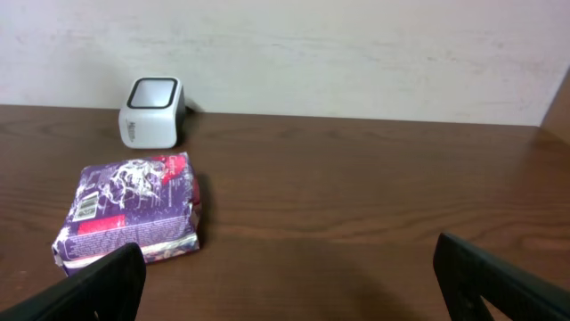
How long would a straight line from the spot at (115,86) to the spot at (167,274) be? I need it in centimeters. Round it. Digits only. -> 47
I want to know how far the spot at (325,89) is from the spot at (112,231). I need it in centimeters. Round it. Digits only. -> 46
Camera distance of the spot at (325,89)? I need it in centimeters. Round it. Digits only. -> 59
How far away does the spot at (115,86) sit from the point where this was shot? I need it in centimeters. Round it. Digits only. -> 59
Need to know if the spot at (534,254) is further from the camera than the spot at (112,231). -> yes
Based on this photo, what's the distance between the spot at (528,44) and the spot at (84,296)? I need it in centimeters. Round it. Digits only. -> 73
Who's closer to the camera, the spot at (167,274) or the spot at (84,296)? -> spot at (84,296)
